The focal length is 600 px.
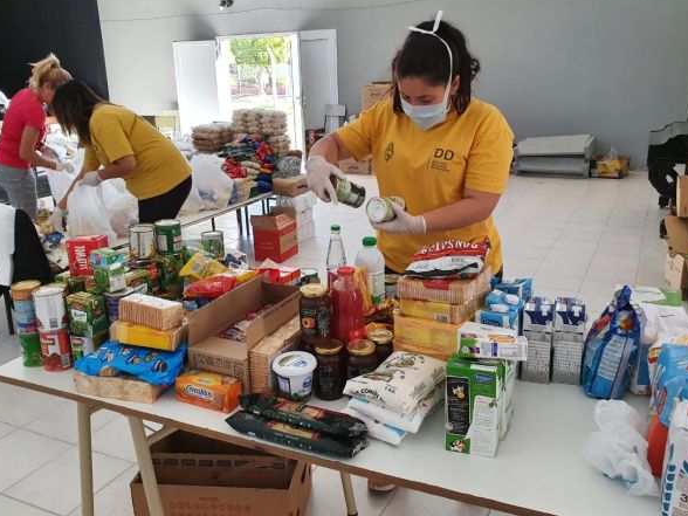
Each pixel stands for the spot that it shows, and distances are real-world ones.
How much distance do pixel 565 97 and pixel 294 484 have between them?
7.79 metres

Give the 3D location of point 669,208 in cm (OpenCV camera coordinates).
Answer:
(299, -45, 542)

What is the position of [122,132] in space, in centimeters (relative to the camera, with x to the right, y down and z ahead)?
(-109, -62, 298)

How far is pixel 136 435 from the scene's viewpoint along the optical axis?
1575 mm

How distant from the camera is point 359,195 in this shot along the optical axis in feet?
5.99

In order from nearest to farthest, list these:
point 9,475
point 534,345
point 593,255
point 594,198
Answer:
point 534,345 → point 9,475 → point 593,255 → point 594,198

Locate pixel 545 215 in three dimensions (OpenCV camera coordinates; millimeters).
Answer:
(2082, -435, 6132)

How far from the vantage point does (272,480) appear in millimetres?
1824

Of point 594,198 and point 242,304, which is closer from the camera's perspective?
point 242,304

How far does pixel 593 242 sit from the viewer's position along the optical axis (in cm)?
515

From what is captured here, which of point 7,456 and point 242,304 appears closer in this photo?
point 242,304

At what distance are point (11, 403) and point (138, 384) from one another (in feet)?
6.35

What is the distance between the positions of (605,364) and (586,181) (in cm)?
690

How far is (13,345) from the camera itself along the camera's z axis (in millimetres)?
3605

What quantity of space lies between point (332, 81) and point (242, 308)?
845cm

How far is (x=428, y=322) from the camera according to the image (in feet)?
4.73

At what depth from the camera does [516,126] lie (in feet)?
28.4

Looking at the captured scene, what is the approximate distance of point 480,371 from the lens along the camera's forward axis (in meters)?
1.19

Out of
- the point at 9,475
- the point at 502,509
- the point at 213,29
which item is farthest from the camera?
the point at 213,29

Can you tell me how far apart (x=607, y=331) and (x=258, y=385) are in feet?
2.75

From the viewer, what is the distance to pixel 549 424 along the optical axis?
1.34 m

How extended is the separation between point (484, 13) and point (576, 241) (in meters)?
4.62
